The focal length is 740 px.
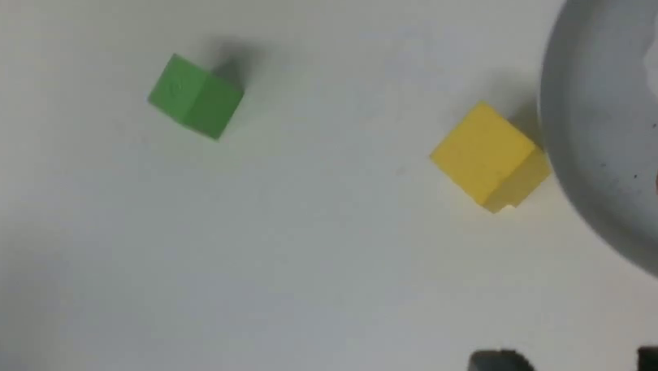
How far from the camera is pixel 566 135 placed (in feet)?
1.139

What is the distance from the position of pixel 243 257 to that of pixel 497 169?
0.553ft

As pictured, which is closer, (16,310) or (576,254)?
(576,254)

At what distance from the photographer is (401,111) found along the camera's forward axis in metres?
0.404

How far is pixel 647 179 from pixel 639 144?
16 mm

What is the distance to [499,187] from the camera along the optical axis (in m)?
0.331

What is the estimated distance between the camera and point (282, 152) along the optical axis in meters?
0.438

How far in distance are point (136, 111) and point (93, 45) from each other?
0.080 meters

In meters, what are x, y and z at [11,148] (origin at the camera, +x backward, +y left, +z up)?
(-0.576, 0.252, 0.030)

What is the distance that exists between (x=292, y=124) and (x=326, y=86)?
3.0 cm

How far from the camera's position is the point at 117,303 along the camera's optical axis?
0.476 meters

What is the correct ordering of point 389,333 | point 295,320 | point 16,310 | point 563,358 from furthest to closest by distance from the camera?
point 16,310
point 295,320
point 389,333
point 563,358

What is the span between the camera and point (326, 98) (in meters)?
0.432

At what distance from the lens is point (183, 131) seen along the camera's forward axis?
0.484 m

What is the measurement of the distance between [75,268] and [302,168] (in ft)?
0.629

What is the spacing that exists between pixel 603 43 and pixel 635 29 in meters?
0.014

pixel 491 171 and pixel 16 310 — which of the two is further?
pixel 16 310

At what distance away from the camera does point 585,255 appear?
0.338 metres

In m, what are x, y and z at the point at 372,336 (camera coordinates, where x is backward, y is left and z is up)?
(-0.379, -0.023, -0.078)

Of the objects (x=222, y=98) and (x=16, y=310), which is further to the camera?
(x=16, y=310)

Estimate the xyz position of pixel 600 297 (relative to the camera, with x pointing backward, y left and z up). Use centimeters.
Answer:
(-33.0, -11.9, -4.9)

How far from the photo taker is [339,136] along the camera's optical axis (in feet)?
1.379

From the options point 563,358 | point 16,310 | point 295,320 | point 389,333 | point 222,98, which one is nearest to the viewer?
point 563,358
